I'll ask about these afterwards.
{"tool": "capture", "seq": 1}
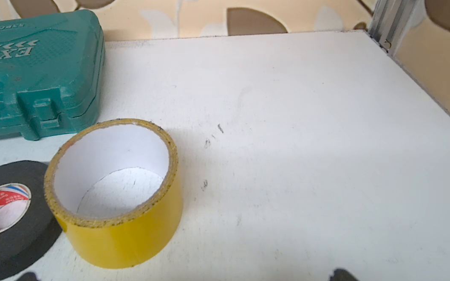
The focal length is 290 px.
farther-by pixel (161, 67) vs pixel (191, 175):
12.7 centimetres
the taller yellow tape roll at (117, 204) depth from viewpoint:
22.0 centimetres
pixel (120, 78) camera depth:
35.3 centimetres
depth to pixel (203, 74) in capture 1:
37.4 centimetres
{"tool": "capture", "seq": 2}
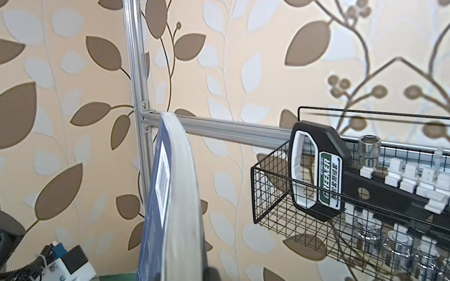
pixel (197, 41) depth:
66.2 centimetres
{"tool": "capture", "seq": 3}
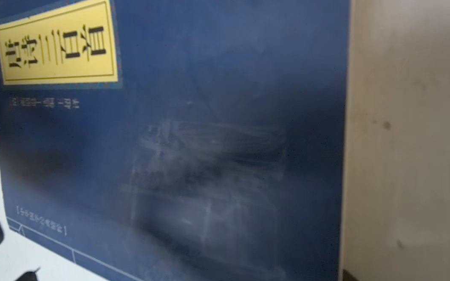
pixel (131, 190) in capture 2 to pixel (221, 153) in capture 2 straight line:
34.5 centimetres
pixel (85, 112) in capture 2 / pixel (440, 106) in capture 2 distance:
69.9 centimetres
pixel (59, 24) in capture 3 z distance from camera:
11.1 centimetres
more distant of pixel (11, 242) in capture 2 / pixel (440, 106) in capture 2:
Pixel (440, 106) in capture 2
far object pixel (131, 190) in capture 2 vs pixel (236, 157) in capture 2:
Pixel (131, 190) in capture 2
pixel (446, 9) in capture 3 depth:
8.7 centimetres
